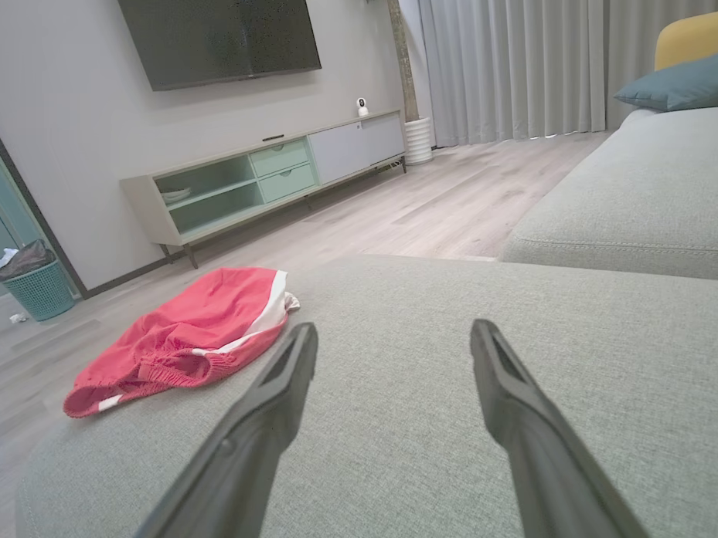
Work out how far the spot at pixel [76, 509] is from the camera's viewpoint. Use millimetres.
276 mm
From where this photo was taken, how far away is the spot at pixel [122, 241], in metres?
2.165 m
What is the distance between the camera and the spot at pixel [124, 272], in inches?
85.7 in
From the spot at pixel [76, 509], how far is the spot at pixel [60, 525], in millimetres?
13 mm
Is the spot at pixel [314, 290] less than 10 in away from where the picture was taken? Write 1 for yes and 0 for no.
0
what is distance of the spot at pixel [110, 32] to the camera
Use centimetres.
204.0 cm
